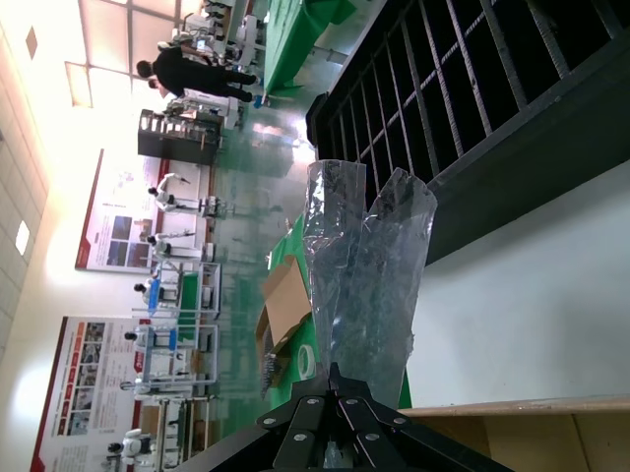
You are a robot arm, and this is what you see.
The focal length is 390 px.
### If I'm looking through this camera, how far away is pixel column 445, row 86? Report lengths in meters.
0.44

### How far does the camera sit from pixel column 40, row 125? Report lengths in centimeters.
681

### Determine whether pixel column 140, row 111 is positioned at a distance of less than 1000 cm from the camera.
yes

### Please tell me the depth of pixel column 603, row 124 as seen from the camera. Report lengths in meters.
0.32

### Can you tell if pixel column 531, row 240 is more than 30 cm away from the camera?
yes

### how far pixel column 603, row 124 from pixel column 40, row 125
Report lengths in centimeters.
845

